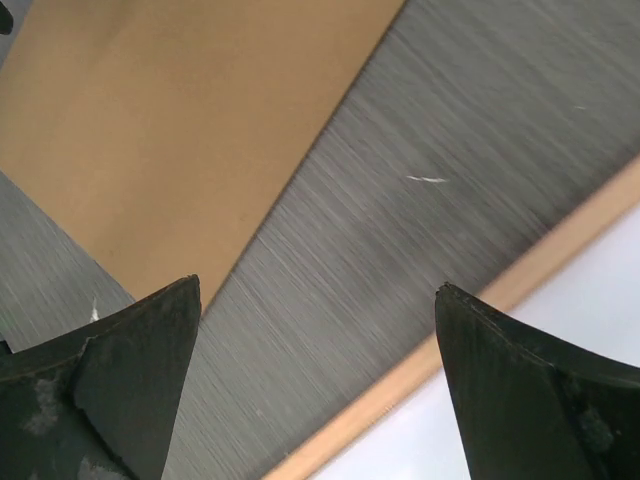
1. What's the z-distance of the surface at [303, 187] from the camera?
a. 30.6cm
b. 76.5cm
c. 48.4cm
a. 30.6cm
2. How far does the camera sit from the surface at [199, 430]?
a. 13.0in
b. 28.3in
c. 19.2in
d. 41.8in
a. 13.0in
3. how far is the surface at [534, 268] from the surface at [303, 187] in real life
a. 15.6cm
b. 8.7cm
a. 15.6cm
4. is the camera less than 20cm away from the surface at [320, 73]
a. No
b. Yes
a. No
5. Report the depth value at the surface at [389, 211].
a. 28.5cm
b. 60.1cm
a. 28.5cm
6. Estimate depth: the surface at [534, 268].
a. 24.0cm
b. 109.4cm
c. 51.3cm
a. 24.0cm
